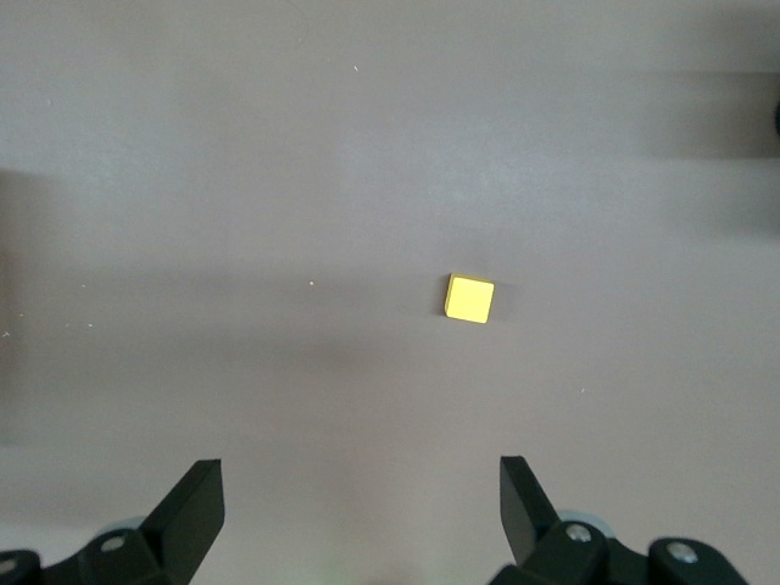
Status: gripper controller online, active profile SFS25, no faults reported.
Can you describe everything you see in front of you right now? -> I see a plain, slightly shiny grey surface with a small yellow block sitting near the middle, a little to the right. Two black gripper fingers reach in from the bottom corners, and there are soft shadows and a few tiny light specks on the surface.
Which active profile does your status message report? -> The active profile is SFS25.
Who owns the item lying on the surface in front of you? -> I can't tell who owns it from the photo.
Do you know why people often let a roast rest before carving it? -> Resting lets the juices settle back into the meat, so less runs out when it's cut.
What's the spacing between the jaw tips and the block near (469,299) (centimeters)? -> 42.6 cm
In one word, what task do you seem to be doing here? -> Grasping
